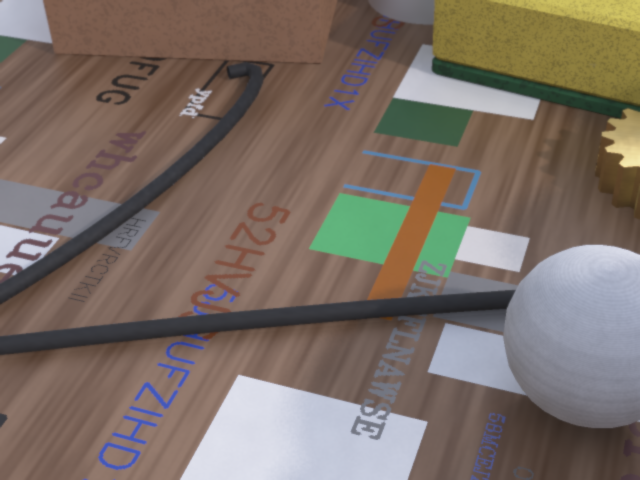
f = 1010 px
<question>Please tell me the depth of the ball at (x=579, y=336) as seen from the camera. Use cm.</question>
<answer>21.8 cm</answer>
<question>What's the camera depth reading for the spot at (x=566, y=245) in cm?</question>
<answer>29.6 cm</answer>
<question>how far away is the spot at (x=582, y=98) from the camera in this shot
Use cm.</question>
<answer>34.8 cm</answer>
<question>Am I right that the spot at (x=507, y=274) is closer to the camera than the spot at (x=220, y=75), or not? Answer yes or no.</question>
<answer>yes</answer>
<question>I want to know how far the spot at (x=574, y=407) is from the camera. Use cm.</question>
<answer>22.4 cm</answer>
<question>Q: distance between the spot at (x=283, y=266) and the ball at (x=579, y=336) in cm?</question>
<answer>10.1 cm</answer>
